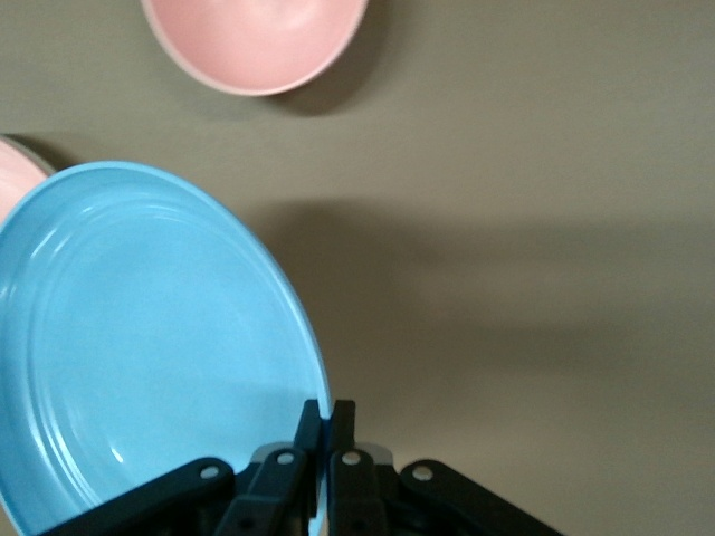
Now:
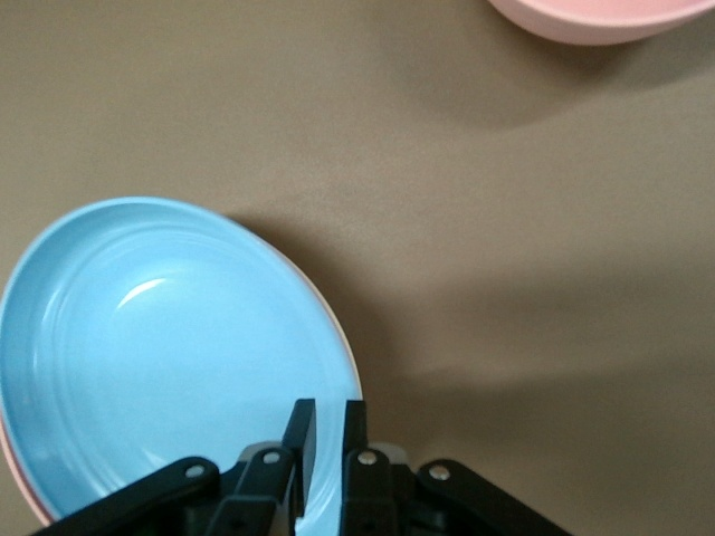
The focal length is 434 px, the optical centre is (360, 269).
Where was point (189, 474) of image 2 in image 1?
on the gripper
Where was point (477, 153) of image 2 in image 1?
[195, 131]
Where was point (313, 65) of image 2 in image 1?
[95, 38]
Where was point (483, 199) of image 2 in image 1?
[195, 162]
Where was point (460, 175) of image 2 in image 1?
[183, 144]
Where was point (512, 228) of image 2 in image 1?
[210, 185]
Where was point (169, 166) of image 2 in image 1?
out of view
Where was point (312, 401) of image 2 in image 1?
on the gripper
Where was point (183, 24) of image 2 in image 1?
out of view
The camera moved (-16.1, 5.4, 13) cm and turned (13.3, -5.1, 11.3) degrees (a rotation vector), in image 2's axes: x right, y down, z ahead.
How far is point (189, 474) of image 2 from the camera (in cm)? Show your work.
Match in image 1: it moves with the camera, so can't triangulate
Depth ≈ 10.8 cm
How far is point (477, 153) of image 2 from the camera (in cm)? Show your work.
Match in image 1: (195, 131)
Lens distortion: small
With the camera's turn undone = (195, 131) rotated by (-13.3, 5.1, -11.3) degrees = (230, 266)
Disparity in x = 230 − 477 = -247 px
Pixels from centre = 230 − 360 = -130 px
Depth = (focal length × move right − pixels from centre × move ahead) ÷ disparity = (434 × (-16.1) − (-130) × 13) ÷ (-247) = (-6987.4 − (-1690)) ÷ (-247) = -5297.4 ÷ (-247) = 21.4 cm
